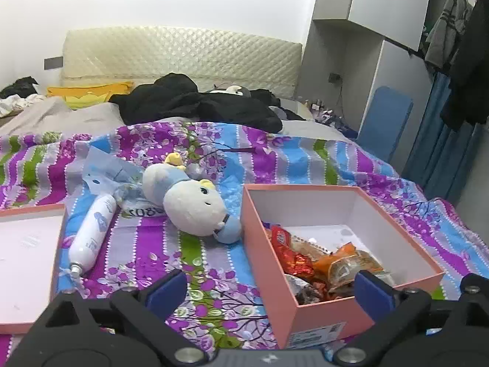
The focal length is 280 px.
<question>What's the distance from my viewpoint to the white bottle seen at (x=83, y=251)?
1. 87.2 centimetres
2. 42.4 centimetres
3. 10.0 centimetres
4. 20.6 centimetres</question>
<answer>2</answer>
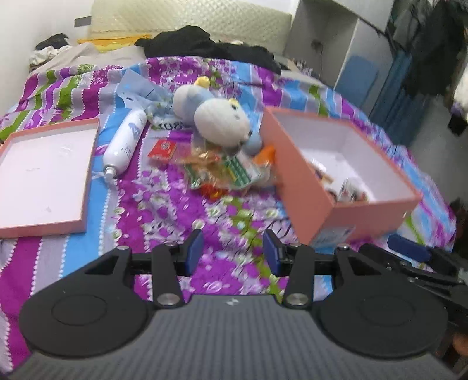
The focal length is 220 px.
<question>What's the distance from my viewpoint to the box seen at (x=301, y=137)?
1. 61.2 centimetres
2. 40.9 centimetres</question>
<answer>1</answer>
